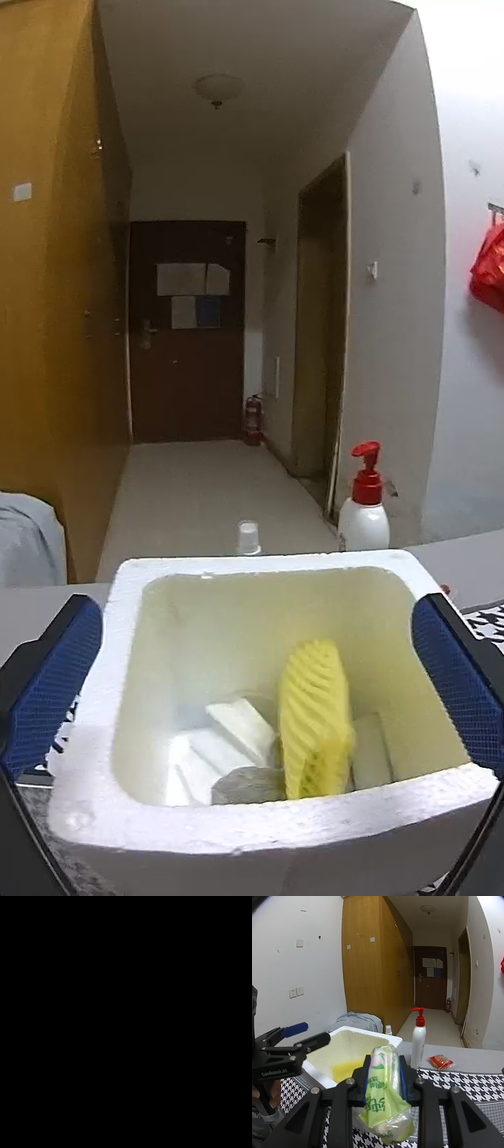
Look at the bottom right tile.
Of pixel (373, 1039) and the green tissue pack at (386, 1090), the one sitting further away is pixel (373, 1039).
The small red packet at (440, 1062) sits 33.8 cm from the camera.
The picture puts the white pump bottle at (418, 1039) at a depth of 31.7 cm.
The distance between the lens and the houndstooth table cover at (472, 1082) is 24.6 cm.
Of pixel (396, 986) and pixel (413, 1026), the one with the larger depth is pixel (413, 1026).
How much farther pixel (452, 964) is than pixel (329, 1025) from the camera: 124.1 cm.
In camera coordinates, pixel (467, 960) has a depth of 169.6 cm.
